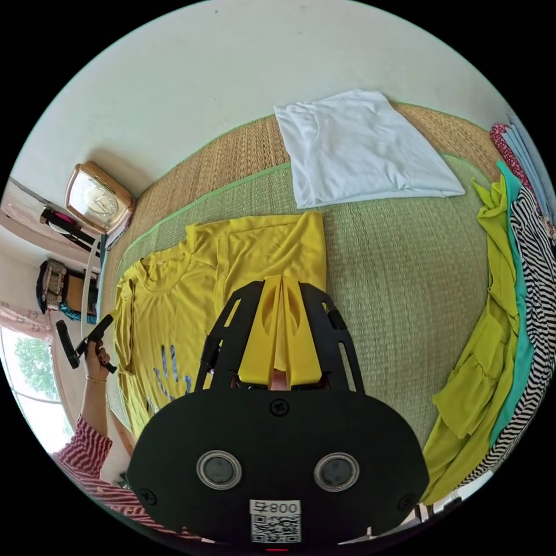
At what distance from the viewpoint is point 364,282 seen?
0.201 meters

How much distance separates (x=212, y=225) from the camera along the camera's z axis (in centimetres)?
29.7

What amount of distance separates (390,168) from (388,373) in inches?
11.72

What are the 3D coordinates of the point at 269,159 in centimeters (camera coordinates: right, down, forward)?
(-2.5, -27.2, 30.0)

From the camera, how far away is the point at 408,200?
19.4 centimetres

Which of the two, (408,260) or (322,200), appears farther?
(322,200)

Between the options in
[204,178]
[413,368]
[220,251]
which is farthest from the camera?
[204,178]

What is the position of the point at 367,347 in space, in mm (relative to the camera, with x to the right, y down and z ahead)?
(113, 83, 183)

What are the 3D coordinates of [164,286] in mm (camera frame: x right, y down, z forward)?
(-275, 9, 329)

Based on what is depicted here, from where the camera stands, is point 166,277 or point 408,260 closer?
point 408,260

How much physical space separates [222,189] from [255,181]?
0.086 m

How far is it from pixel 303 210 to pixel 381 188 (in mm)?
132

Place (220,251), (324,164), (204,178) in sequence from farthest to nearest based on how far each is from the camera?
(204,178)
(220,251)
(324,164)

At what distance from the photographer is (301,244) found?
23.9 cm

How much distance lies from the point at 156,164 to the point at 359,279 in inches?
31.45

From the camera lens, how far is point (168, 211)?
39.5 cm

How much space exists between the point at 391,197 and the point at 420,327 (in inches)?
7.87

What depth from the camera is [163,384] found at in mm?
286

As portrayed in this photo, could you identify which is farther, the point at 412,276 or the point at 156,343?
the point at 156,343

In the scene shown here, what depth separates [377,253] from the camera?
0.659ft

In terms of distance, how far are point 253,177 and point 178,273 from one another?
263mm

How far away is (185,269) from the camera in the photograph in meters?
0.309

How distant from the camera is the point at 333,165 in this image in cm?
21.1
